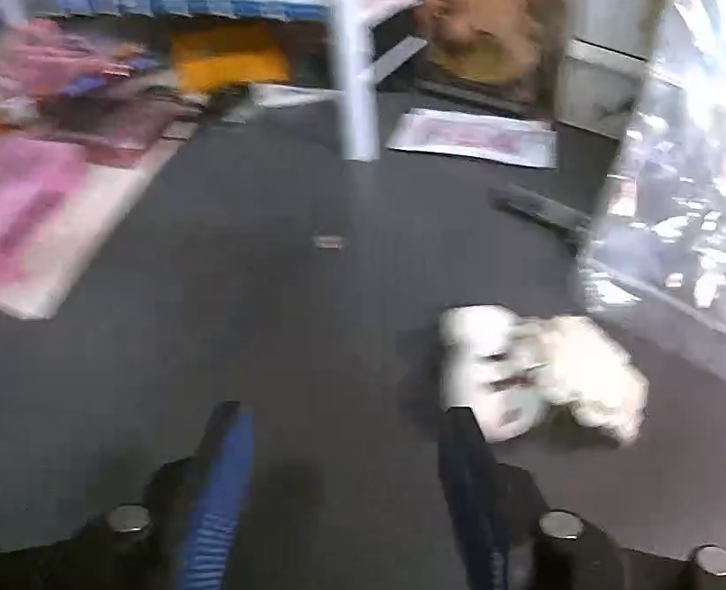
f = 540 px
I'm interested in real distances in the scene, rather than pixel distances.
The direct distance between the point at x=130, y=56 and the point at x=635, y=307 works out to 0.355 metres.
Weighing the point at x=543, y=267 against the point at x=130, y=56 for camera distance, the nearer is the point at x=543, y=267.
From the viewpoint of this photo, the point at x=635, y=307 is 0.197 metres away.
The point at x=490, y=349 appears at a camera distance of 0.172 metres.
The distance between the lens and the point at x=125, y=443 is 0.182 metres.
The straight-line distance between the point at x=8, y=444 and the point at x=543, y=267 is 0.237 metres.
Along the camera's viewing axis, the point at x=8, y=444 is 0.181 metres out.
Measured point to point, the point at x=125, y=443 and the point at x=490, y=349 are 0.134 metres apart.
